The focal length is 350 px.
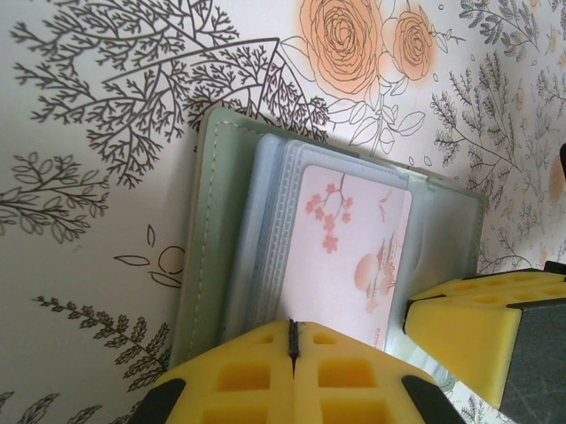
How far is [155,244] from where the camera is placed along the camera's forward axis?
0.272 feet

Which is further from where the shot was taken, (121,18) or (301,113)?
(301,113)

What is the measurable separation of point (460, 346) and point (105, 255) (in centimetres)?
12.2

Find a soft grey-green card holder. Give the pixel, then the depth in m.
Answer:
(208, 265), 0.091 m

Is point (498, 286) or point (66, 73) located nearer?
point (66, 73)

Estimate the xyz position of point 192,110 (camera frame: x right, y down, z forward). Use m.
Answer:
(-0.022, -0.025, 0.085)

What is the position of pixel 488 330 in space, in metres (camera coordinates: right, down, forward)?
(0.071, 0.041, 0.118)

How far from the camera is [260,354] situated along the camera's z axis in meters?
0.07

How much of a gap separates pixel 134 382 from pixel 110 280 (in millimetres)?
26

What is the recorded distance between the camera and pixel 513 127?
0.691 feet

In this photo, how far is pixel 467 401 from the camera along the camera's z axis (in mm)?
207

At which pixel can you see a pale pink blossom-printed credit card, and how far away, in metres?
(354,256), 0.113 metres

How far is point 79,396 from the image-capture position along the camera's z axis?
76mm

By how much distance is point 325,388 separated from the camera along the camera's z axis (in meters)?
0.06

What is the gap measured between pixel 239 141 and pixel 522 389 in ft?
0.40

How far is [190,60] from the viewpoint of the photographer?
0.275 ft

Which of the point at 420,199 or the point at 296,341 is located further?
the point at 420,199

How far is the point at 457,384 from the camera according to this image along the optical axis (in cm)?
19.7

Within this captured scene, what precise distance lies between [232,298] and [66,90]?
61 mm
